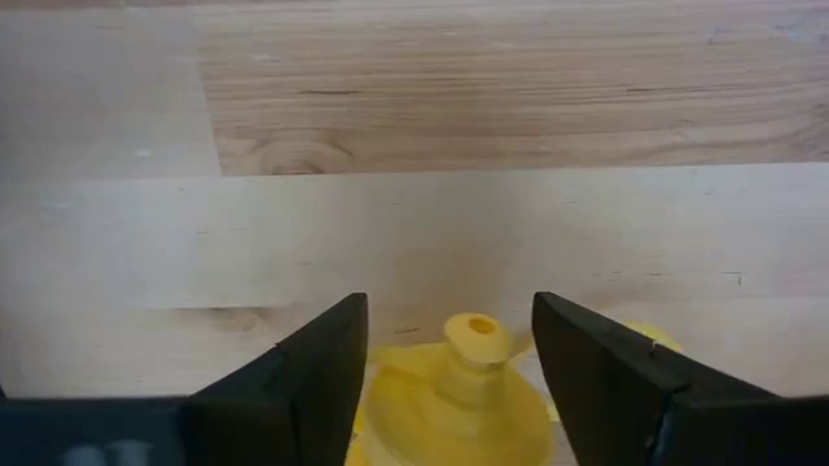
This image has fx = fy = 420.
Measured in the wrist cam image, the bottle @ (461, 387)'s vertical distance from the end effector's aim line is 0.3 inches down.
